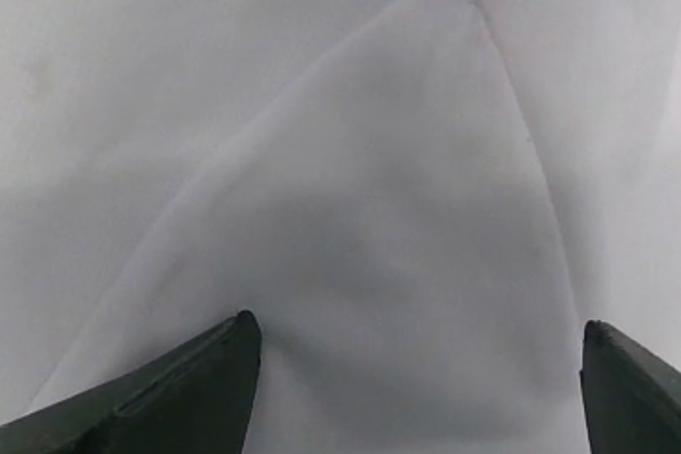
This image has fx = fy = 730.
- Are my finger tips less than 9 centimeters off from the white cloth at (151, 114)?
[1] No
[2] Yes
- 2
